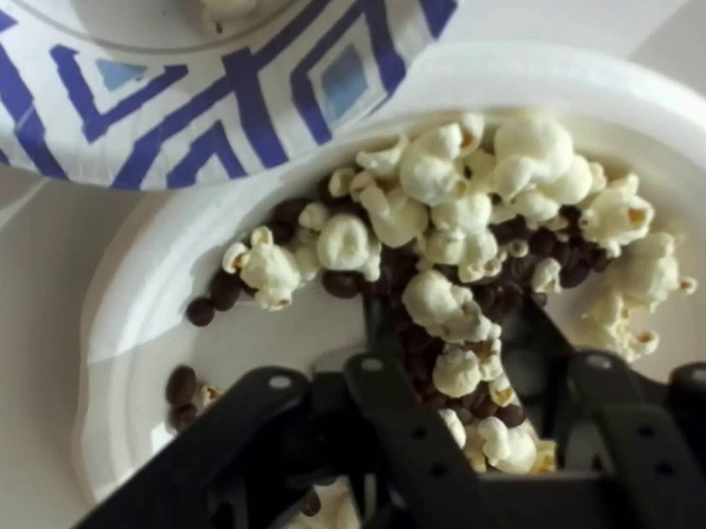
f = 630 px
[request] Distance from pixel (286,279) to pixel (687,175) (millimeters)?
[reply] 103
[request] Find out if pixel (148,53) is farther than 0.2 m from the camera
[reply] No
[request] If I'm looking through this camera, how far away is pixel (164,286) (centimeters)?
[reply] 16.2
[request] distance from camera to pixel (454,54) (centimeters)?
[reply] 13.7
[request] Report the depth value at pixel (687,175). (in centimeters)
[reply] 15.6
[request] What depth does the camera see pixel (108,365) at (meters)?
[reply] 0.167
